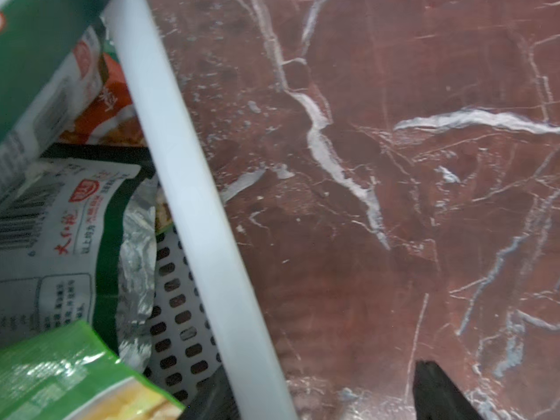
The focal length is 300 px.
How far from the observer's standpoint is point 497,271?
0.543 ft

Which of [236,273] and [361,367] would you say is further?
[361,367]

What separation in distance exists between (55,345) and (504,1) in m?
0.301

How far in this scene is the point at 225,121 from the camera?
20.2 cm

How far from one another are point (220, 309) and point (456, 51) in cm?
21.1

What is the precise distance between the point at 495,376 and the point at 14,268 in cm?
25.2

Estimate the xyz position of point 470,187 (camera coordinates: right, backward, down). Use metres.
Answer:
(0.123, -0.174, -0.014)

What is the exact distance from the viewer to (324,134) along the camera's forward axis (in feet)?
0.627

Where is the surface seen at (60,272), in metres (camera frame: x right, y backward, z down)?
(-0.095, -0.150, 0.026)

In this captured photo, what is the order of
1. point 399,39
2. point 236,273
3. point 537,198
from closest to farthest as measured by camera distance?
point 236,273 < point 537,198 < point 399,39

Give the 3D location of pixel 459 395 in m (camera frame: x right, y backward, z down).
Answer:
(0.046, -0.070, 0.044)

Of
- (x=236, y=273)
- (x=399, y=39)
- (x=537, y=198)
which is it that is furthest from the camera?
(x=399, y=39)

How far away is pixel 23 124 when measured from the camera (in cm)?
11.0

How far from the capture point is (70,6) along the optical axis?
9.8 cm

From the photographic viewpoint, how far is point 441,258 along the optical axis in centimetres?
17.2

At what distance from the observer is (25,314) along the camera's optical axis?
148mm

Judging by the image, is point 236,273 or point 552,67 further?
point 552,67

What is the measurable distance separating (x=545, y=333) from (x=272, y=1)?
26.8cm

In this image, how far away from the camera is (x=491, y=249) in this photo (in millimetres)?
168

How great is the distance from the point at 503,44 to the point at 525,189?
9.5 centimetres

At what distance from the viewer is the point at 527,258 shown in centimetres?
16.3

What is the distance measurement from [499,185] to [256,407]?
183 millimetres
